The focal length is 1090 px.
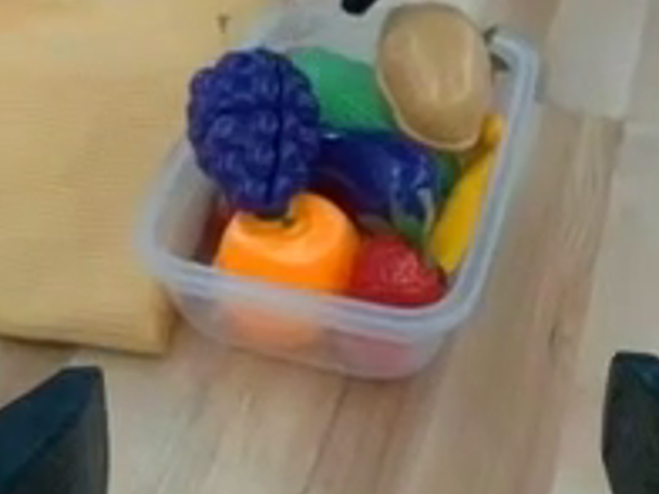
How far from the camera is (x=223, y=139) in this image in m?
0.38

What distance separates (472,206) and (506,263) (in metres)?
0.05

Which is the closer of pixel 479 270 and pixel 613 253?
pixel 479 270

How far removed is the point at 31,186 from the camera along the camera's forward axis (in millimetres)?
435

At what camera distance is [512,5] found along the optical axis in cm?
57.7

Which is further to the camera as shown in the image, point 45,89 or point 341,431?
point 45,89

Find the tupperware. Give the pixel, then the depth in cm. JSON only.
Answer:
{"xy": [307, 331], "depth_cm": 37.5}

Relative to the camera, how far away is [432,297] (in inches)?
14.33

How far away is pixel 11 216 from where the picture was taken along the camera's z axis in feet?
1.40

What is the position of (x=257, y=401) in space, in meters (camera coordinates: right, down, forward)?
(-0.026, 0.055, 0.390)

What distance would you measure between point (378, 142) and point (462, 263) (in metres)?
0.06

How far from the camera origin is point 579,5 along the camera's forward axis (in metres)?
0.58

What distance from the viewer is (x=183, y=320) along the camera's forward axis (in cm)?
41.5

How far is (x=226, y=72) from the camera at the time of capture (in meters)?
0.39

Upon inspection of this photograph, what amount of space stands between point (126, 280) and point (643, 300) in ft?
0.65

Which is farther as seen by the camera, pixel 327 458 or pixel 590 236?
pixel 590 236

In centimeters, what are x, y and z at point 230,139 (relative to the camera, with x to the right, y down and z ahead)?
(-3.5, -3.7, 37.6)

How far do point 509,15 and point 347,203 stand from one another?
0.21 m
